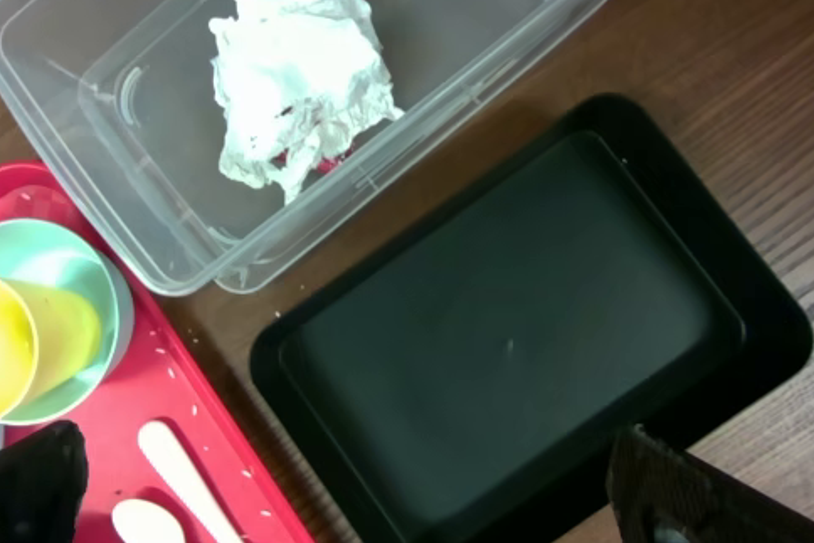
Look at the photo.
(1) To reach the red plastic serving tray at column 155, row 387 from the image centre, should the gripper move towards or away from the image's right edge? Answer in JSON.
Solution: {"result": "away from"}
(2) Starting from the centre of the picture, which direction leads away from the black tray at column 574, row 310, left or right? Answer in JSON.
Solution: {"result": "left"}
